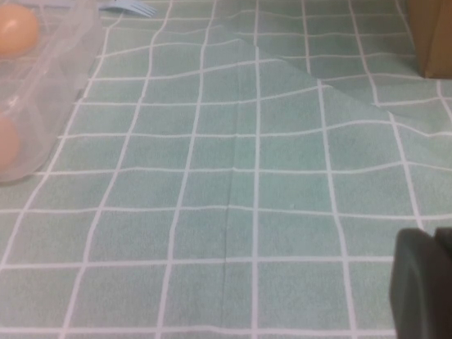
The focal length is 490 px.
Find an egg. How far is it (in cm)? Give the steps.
Location: (11, 29)
Opposite edges: (11, 4), (11, 54)
Apparent size = 54 - 4 = 50 px
Real size ≈ 4.6 cm
Distance from the camera = focal length · real size / apparent size = 490 · 4.6 / 50 = 45.1 cm
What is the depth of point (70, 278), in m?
0.27
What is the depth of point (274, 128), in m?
0.36
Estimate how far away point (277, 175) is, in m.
0.32
